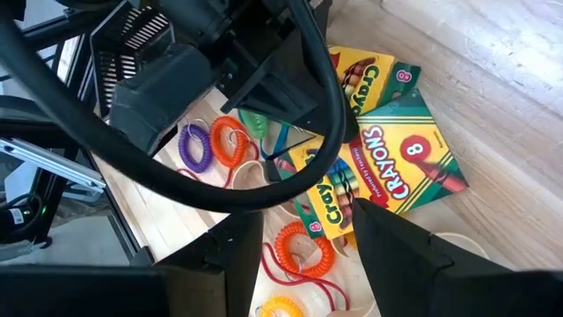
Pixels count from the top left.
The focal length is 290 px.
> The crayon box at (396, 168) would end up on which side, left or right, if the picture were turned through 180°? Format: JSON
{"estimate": "left"}
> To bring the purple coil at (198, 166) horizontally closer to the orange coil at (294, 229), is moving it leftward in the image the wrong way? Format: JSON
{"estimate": "yes"}
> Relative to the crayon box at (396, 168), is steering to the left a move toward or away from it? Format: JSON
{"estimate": "away from"}
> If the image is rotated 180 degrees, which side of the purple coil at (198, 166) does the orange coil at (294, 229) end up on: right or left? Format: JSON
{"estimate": "left"}
